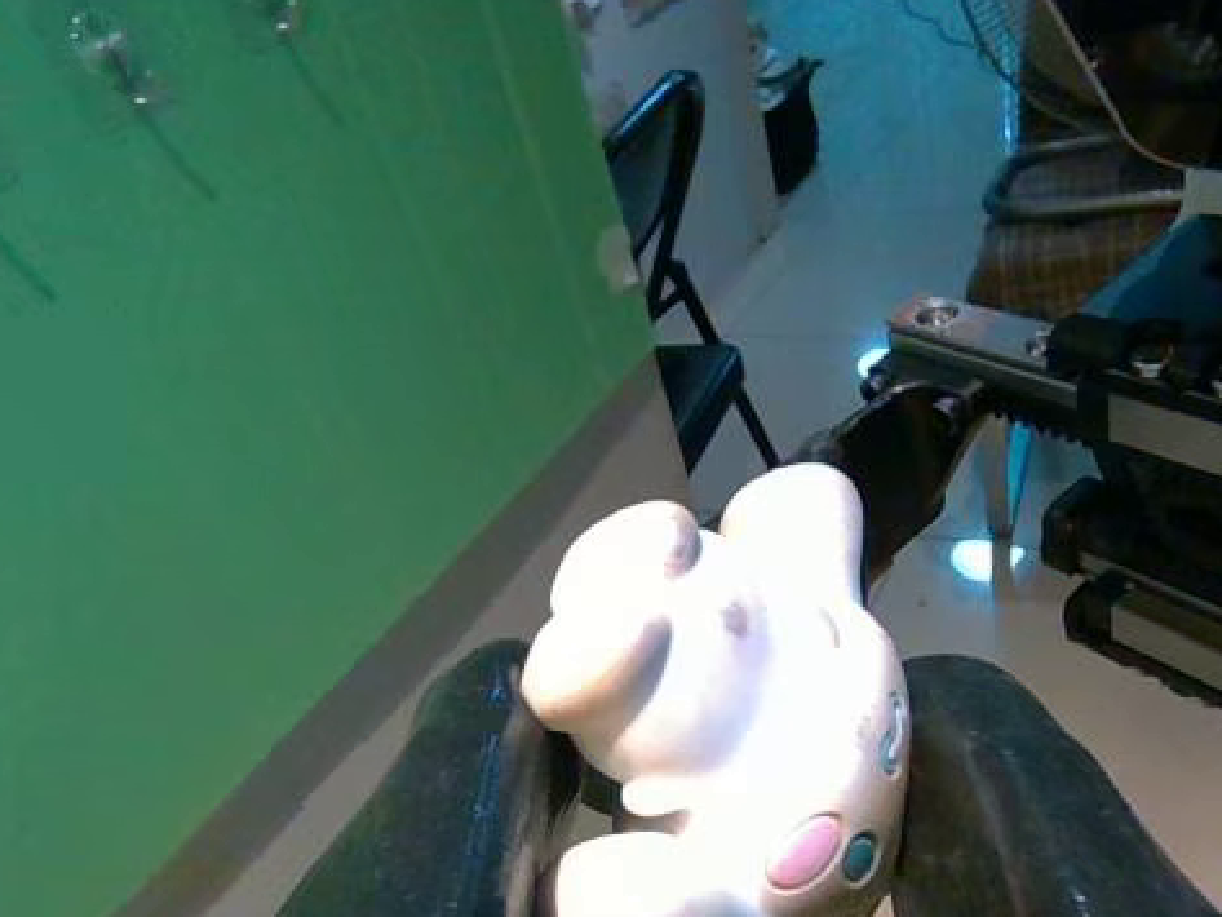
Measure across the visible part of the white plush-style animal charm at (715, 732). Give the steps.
True size: about 2.6 cm
Opposite edges: (578, 742), (905, 720)
Apparent size = sqrt((905 - 578)^2 + (742 - 720)^2) = 328 px
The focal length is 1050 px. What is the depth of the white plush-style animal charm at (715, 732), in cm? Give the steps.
Distance from the camera = focal length * true size / apparent size = 1050 * 2.6 / 328 = 8.3 cm
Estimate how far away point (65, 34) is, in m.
0.419
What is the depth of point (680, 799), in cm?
8.2
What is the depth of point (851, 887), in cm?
8.0
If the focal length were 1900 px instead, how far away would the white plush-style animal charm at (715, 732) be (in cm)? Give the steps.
Distance from the camera = focal length * true size / apparent size = 1900 * 2.6 / 328 = 15.1 cm
